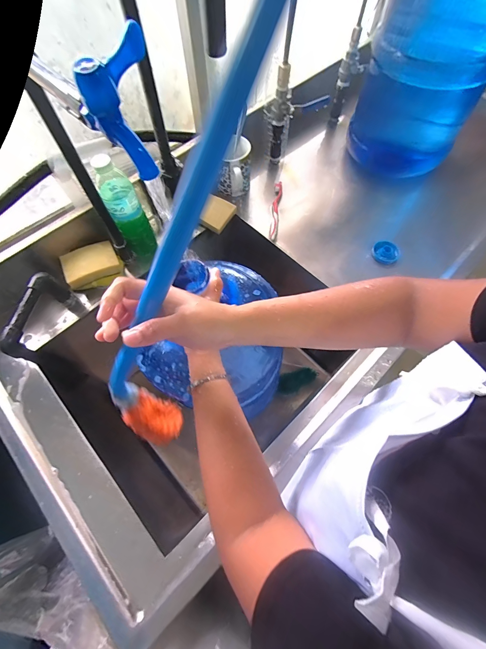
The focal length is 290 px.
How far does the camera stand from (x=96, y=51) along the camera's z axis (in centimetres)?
52.5

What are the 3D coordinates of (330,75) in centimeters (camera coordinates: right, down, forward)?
(22.2, -63.2, 73.4)

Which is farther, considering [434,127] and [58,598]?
[434,127]

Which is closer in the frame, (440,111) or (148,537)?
(148,537)

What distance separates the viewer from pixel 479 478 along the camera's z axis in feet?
0.545

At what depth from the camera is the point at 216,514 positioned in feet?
0.946

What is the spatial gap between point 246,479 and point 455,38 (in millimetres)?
857

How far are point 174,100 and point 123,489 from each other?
0.820m

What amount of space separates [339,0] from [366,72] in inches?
20.87

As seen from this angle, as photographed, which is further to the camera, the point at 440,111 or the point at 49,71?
the point at 440,111

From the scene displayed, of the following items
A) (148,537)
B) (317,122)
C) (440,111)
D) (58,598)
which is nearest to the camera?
(148,537)

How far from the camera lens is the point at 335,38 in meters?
1.079

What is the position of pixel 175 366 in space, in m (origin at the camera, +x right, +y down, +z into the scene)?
(-0.100, 0.062, 0.425)

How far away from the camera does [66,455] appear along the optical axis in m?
0.473

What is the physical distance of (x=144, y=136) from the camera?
24.86 inches

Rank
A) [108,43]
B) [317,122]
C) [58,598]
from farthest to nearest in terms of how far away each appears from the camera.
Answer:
[317,122] → [108,43] → [58,598]

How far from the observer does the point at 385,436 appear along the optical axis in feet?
0.800

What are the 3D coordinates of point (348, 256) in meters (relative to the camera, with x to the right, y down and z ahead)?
(0.232, -0.149, 0.634)

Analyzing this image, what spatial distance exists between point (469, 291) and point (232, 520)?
322mm

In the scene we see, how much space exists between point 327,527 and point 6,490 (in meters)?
0.735

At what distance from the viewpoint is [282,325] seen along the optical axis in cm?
31.0

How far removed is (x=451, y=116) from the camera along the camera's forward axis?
69.8cm

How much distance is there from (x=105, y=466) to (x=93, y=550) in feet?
0.357
